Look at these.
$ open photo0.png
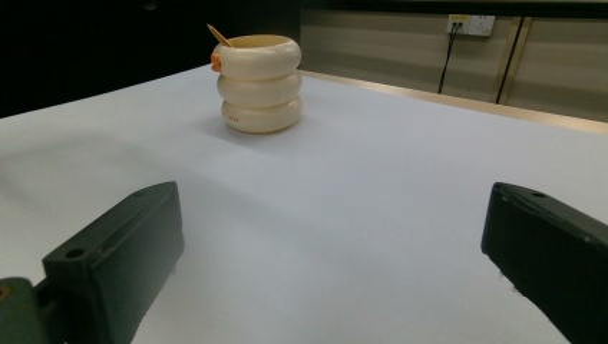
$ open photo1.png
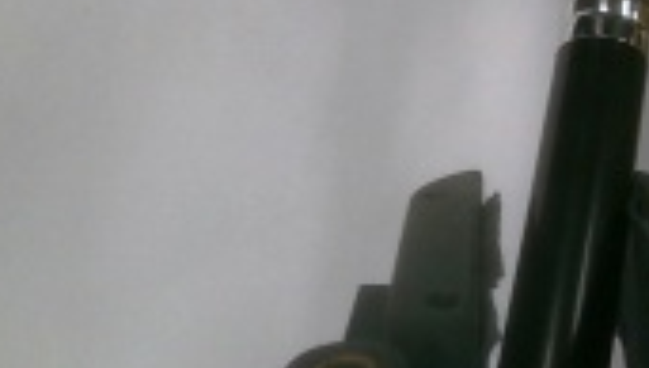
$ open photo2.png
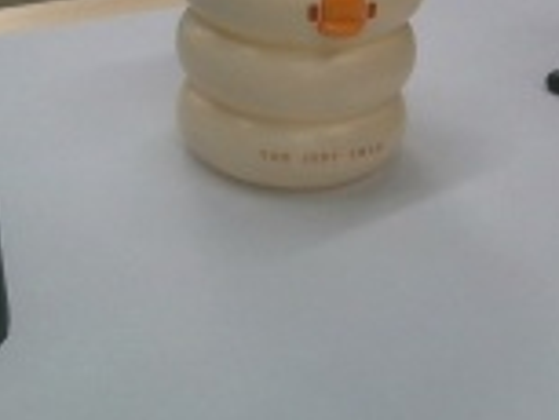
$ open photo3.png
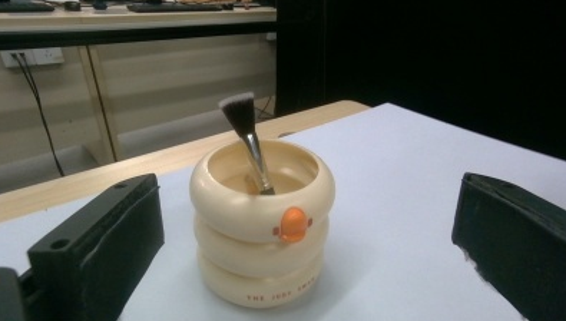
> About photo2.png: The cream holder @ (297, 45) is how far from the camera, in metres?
Around 0.293 m.
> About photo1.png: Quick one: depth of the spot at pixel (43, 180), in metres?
Around 0.175 m.
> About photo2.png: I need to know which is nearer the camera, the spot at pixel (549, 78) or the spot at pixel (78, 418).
The spot at pixel (78, 418).
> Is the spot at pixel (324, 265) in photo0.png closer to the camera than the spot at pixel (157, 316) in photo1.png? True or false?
False.
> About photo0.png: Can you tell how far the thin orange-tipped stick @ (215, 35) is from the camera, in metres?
Around 0.350 m.
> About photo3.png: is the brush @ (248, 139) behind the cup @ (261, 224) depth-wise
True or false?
True.
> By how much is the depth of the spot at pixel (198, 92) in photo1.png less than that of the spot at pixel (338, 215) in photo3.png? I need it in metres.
0.152 m.
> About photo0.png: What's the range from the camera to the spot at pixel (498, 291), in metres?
Around 0.183 m.
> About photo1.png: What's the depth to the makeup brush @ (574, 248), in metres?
Around 0.084 m.
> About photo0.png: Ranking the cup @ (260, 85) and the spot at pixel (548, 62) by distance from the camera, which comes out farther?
The spot at pixel (548, 62).
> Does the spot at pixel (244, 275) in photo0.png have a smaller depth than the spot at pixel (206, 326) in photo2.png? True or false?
True.
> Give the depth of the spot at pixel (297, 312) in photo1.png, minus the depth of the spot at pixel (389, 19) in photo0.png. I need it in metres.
-1.283 m.
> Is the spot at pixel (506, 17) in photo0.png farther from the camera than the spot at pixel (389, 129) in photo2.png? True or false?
True.
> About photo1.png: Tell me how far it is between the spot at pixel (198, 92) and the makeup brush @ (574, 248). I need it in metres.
Around 0.109 m.
